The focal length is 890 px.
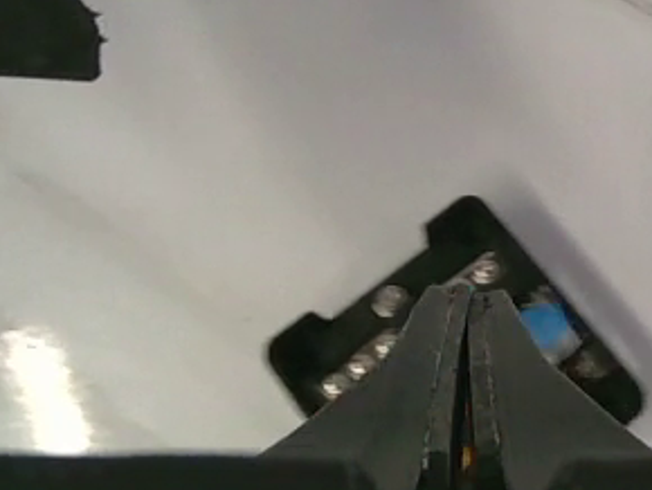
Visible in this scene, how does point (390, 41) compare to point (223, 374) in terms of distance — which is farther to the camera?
point (390, 41)

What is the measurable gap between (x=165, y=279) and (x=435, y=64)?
0.13 metres

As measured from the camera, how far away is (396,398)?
94 millimetres

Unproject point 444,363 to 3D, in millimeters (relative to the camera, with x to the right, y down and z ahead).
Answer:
(14, 14, 106)

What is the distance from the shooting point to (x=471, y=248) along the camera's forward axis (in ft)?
0.93

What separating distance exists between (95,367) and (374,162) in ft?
0.40

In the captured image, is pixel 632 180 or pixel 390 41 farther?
pixel 390 41

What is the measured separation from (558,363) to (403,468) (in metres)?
0.20

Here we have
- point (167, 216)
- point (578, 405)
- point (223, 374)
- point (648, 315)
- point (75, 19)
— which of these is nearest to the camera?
point (578, 405)

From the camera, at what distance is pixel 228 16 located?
361 mm

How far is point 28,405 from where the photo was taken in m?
0.33

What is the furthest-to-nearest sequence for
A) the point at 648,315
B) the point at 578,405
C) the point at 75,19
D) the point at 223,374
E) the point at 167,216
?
the point at 167,216 > the point at 223,374 > the point at 648,315 > the point at 75,19 > the point at 578,405

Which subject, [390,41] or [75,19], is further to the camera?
[390,41]

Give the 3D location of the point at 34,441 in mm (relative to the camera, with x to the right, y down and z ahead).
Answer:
(-96, 66, 322)

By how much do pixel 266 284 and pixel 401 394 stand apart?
228mm

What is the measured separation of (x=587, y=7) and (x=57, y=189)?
0.700 ft

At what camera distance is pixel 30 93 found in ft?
1.21

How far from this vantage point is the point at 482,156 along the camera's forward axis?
1.044ft

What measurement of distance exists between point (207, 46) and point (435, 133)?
0.327ft

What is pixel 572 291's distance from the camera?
0.971 feet

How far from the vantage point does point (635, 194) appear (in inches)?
11.85

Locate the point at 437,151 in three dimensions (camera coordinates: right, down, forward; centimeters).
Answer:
(4.1, -3.4, 32.2)

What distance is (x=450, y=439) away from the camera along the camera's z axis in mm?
85
